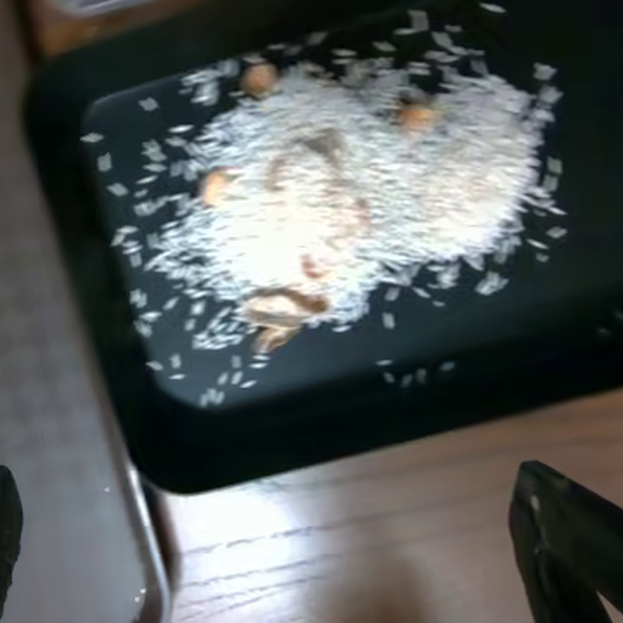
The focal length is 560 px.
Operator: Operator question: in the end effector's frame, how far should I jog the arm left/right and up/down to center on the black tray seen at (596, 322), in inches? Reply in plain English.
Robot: The in-plane displacement from the gripper axis to the black tray seen at (596, 322) amounts to 6.2 inches right and 1.7 inches down.
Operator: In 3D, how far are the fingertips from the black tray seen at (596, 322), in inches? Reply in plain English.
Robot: The Euclidean distance from the gripper fingertips to the black tray is 9.1 inches.
